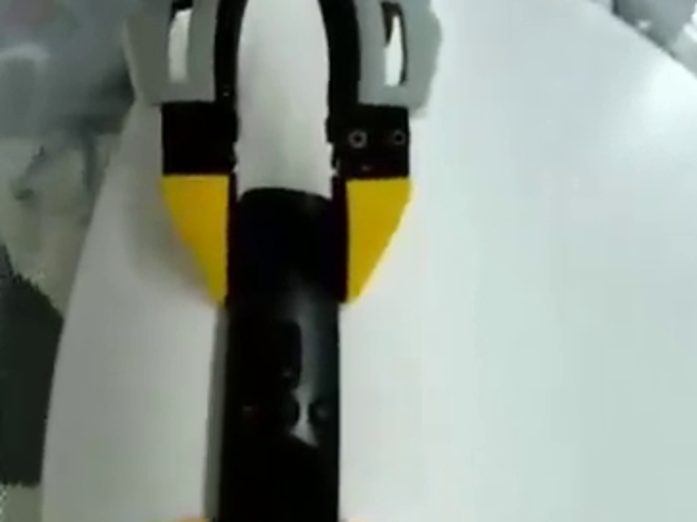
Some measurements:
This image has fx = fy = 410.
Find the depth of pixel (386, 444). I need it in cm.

13.4 cm.

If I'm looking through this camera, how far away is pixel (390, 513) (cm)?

12.2 cm.

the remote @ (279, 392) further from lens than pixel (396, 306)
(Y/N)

N.

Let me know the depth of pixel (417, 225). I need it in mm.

182 mm.

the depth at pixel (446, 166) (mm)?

206 mm.

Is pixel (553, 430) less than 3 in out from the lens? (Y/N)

N.

